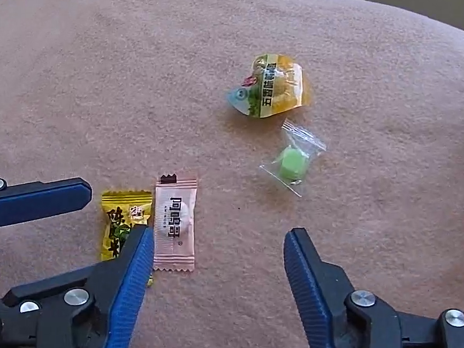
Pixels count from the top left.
In a NumPy image array indexed as img[row, col] with row 0 at the top, is the row index of the yellow candy wrapper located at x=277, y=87 larger than that of the pale pink candy packet located at x=173, y=193? No
Which direction should the pale pink candy packet located at x=173, y=193 be nudged, left or right, to bring it sideways toward the yellow candy wrapper in the picture? Right
If rows were numbered upward starting from the bottom edge, which of the yellow candy wrapper or the pale pink candy packet located at x=173, y=193 would be in a lower-numbered row? The pale pink candy packet
If someone behind the camera can't find the pale pink candy packet located at x=173, y=193, should I say check to the right or left of the yellow candy wrapper? Left
